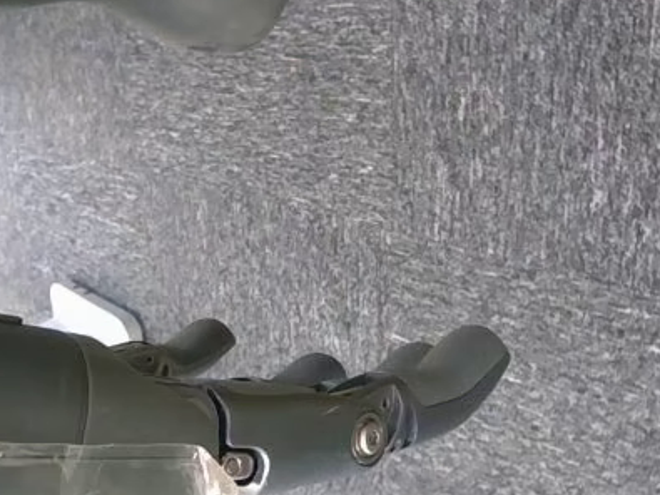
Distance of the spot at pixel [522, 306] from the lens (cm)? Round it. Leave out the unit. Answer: 67
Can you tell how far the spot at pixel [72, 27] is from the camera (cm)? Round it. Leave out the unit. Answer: 109
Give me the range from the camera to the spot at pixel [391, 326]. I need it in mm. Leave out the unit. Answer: 784
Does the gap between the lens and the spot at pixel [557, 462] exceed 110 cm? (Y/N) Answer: N
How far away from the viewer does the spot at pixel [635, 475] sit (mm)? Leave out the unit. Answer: 627
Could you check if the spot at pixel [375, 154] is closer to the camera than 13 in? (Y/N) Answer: N
